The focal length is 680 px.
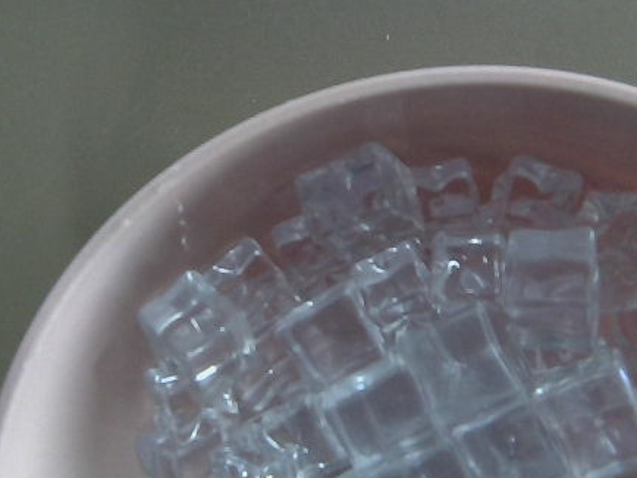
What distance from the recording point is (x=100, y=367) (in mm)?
163

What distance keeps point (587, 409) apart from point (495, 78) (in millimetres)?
87

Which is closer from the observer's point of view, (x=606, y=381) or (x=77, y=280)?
(x=77, y=280)

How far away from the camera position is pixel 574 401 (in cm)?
16.5

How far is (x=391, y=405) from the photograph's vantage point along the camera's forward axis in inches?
6.70

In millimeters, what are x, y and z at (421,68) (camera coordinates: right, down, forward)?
(35, -58, 229)

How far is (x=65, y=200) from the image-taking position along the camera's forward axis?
0.802 ft

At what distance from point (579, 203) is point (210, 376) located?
4.08 inches

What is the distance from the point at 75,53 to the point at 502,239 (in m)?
0.165

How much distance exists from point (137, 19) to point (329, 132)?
0.410 ft

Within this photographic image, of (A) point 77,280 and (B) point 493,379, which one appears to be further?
(B) point 493,379

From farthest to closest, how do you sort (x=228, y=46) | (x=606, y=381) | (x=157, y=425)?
1. (x=228, y=46)
2. (x=157, y=425)
3. (x=606, y=381)

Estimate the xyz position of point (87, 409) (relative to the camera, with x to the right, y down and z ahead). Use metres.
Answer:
(-0.055, 0.041, 0.164)

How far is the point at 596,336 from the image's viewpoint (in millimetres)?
167

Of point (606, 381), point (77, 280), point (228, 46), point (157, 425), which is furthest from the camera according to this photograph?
point (228, 46)

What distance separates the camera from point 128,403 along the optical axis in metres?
0.180

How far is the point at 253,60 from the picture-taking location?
23.4 centimetres

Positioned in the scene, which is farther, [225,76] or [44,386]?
[225,76]

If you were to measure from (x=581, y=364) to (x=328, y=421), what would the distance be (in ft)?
0.209

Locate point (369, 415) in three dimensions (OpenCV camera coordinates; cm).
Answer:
(1.3, 4.4, 17.1)

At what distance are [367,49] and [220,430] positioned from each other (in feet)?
0.434

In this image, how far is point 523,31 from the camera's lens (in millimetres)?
224

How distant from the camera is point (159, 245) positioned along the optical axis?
0.154 metres
